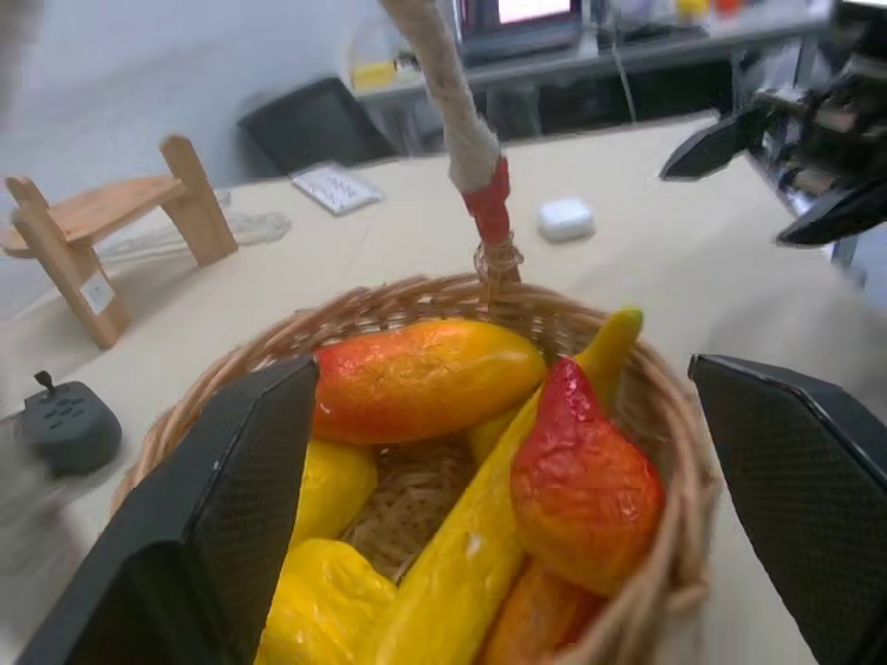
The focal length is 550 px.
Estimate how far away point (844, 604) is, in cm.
6.5
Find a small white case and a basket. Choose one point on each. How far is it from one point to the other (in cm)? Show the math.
Small white case: at (564, 220), depth: about 51.1 cm
Basket: at (657, 405), depth: about 18.8 cm
Offset across the image: about 13.8 cm
Depth offset = 51.1 - 18.8 = 32.3 cm
Straight-line distance = sqrt(offset across the image^2 + depth offset^2) = sqrt(13.8^2 + 32.3^2) = 35.1 cm
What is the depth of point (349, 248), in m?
0.61
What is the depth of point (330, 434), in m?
0.24
